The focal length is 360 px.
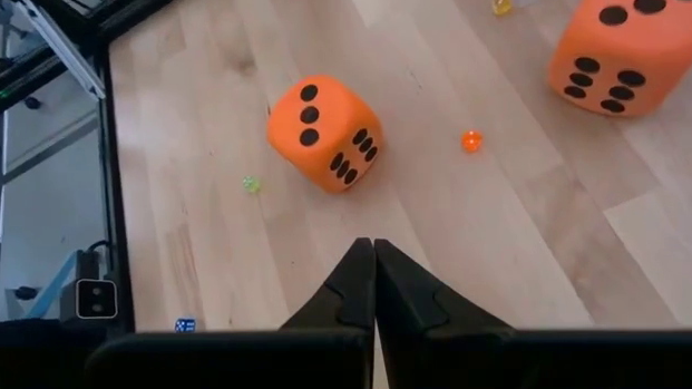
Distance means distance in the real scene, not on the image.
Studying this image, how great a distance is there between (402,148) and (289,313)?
0.634 ft

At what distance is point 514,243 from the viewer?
0.30 m

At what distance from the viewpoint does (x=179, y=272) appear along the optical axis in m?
0.40

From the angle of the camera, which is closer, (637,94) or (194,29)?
(637,94)

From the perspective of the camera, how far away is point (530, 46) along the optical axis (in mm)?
344

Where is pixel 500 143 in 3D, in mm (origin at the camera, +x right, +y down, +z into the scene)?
(140, -46, 326)

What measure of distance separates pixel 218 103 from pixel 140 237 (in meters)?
0.19

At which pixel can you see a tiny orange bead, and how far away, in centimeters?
[471, 139], 32.7 centimeters

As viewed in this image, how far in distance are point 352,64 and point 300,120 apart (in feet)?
0.47

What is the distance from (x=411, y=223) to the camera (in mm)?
331

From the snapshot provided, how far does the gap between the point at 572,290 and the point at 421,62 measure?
9.92 inches

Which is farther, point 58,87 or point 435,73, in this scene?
point 58,87

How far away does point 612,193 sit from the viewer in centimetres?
28.6

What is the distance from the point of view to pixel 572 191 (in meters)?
0.30

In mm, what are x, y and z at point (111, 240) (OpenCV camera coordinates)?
(-291, 57, 443)

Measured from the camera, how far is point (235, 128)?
435 millimetres

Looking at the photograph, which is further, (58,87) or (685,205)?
(58,87)

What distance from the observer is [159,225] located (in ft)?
1.41
